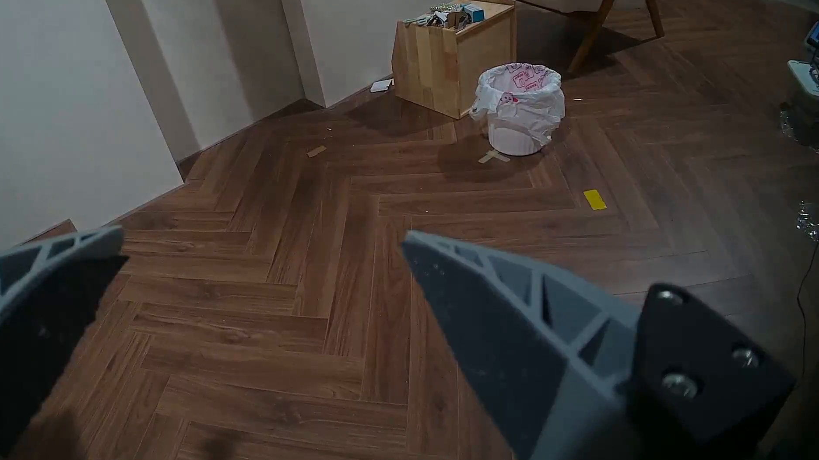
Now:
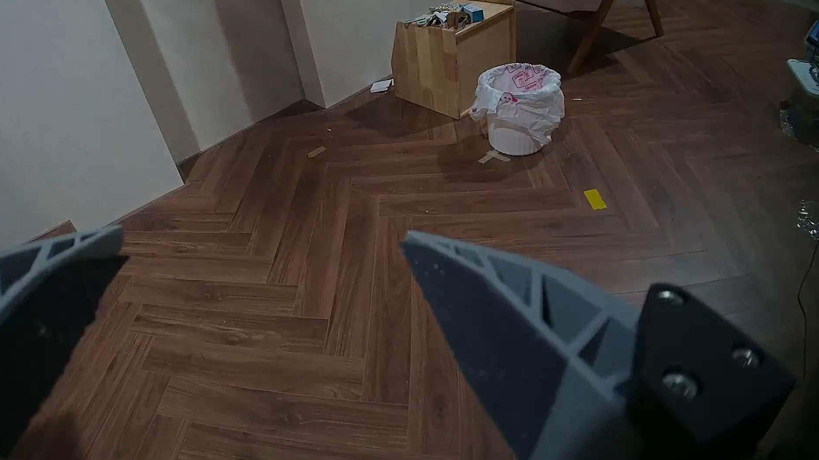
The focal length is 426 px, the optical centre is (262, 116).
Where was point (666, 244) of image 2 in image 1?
[665, 244]
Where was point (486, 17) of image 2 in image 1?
[487, 17]
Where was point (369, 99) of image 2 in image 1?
[369, 98]
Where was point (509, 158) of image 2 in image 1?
[509, 158]
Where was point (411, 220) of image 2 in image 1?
[411, 220]
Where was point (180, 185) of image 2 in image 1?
[180, 184]
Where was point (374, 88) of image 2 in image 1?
[375, 88]
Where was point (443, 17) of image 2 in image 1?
[443, 16]
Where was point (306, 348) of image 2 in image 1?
[305, 347]
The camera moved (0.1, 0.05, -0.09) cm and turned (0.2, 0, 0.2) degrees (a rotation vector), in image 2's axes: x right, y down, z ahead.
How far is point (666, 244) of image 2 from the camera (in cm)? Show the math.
In image 1: (665, 244)
Lens distortion: too large to triangulate
Depth ≈ 96.1 cm
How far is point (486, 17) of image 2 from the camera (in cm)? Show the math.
In image 1: (487, 17)
Lens distortion: too large to triangulate
Depth ≈ 162.6 cm
